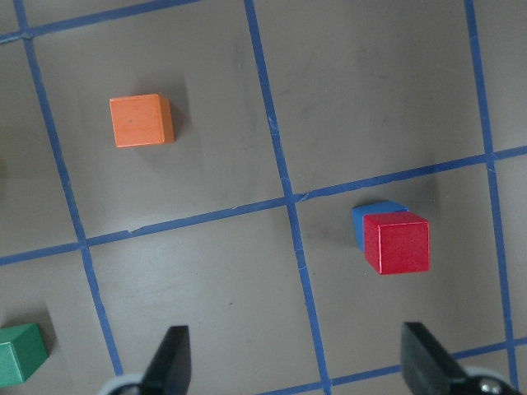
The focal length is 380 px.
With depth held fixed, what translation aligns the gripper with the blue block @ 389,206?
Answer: 12.2 cm to the right / 2.0 cm up
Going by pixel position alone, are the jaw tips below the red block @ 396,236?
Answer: yes
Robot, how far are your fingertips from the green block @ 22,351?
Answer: 39.9 cm
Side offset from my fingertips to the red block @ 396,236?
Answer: 10.7 cm to the right
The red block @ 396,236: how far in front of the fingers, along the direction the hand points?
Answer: 18.9 cm
